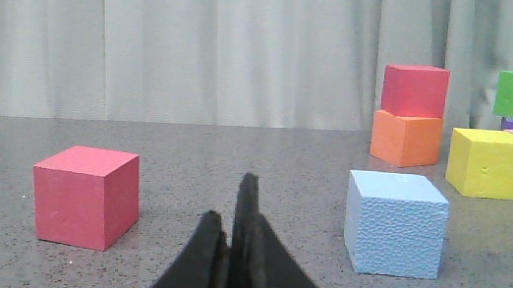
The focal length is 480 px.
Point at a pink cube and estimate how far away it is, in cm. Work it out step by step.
Pixel: (85, 186)
Edge pixels: (35, 198), (138, 198)
Size in the image = 138 - 35 = 103 px
Physical size ≈ 8.0 cm
Distance = focal length * physical size / size in the image = 480 * 8.0 / 103 = 37.3 cm
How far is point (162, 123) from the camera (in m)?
0.789
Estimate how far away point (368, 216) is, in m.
0.343
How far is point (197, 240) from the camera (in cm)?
10.5
